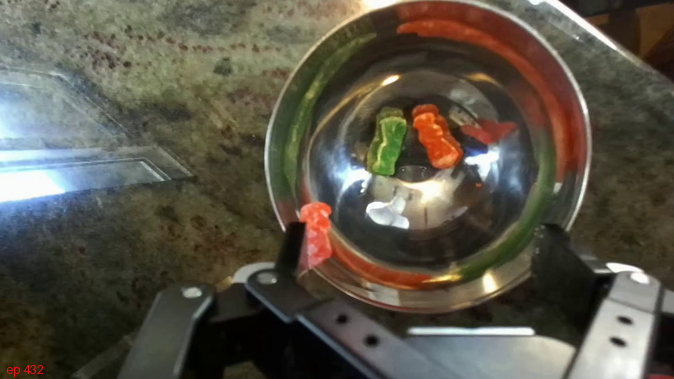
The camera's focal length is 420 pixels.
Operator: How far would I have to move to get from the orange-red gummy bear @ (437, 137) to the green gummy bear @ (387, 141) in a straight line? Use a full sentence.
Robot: The green gummy bear @ (387, 141) lies at a distance from the orange-red gummy bear @ (437, 137) of about 2.3 centimetres.
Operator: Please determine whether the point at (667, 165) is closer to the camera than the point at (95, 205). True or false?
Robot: True.
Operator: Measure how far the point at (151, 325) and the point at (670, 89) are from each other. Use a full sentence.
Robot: The direct distance between the point at (151, 325) and the point at (670, 89) works out to 23.5 centimetres.
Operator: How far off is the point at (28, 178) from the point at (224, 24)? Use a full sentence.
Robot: Measured in 3D, the distance from the point at (224, 24) to the point at (28, 178) is 16.7 centimetres.
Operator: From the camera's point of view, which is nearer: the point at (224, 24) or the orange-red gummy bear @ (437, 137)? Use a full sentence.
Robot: Of the point at (224, 24) and the orange-red gummy bear @ (437, 137), the camera is closer to the orange-red gummy bear @ (437, 137).
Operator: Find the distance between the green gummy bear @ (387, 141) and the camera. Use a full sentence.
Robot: Looking through the camera, the green gummy bear @ (387, 141) is about 20.3 centimetres away.
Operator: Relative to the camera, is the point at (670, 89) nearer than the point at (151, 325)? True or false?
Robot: False.
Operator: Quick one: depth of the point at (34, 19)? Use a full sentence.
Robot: Seen from the camera, the point at (34, 19) lies at a depth of 26.0 centimetres.
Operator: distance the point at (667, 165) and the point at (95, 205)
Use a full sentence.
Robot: The point at (95, 205) lies at a distance from the point at (667, 165) of about 31.7 centimetres.
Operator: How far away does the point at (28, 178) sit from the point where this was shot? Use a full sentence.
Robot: From the viewpoint of this photo, the point at (28, 178) is 27.5 centimetres away.
